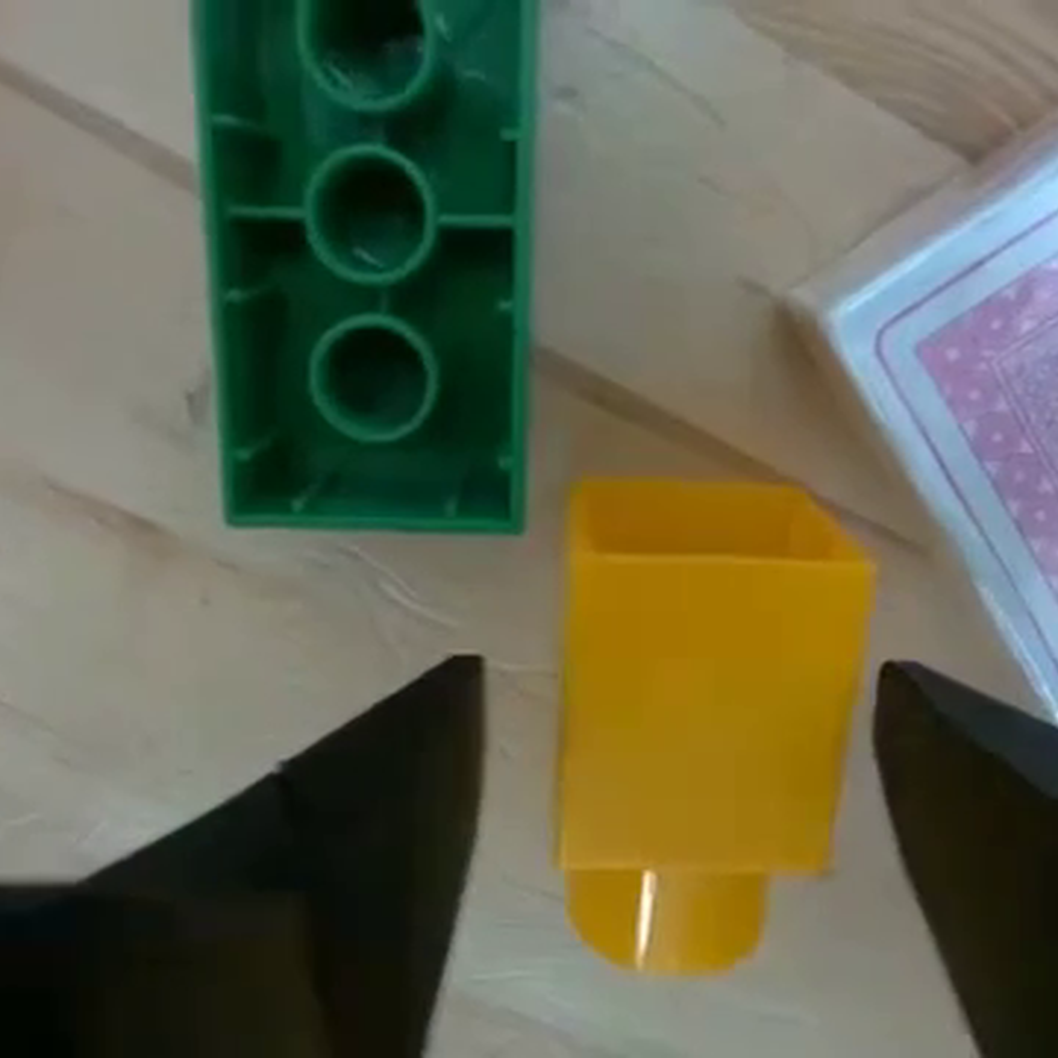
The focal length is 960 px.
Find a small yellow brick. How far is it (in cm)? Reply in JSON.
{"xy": [703, 706], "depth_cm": 9.8}
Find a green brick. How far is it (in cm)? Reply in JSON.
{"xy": [368, 265], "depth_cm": 9.5}
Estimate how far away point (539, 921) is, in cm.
14.5
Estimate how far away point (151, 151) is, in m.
0.110
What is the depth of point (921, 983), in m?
0.151
